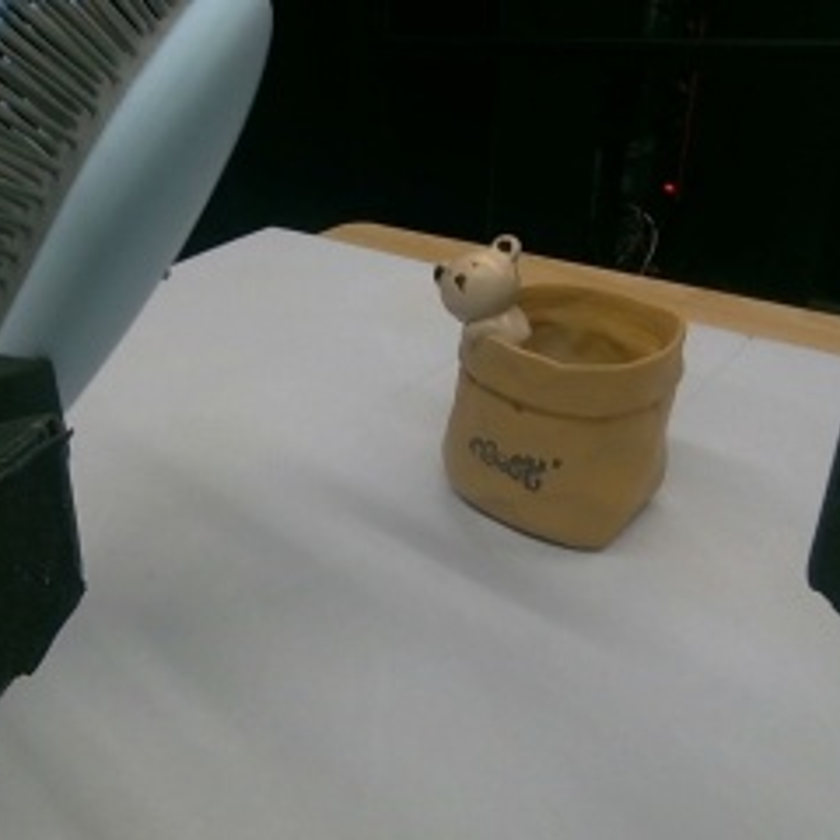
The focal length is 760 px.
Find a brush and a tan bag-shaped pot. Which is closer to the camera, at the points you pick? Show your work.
Brush: pixel (96, 159), depth ~ 12.1 cm
Tan bag-shaped pot: pixel (558, 421), depth ~ 25.2 cm
Compare the depths: 12.1 < 25.2
Closer to the camera: brush
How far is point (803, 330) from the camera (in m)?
0.454
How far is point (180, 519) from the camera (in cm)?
31.2
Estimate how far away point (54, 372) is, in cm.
12.7
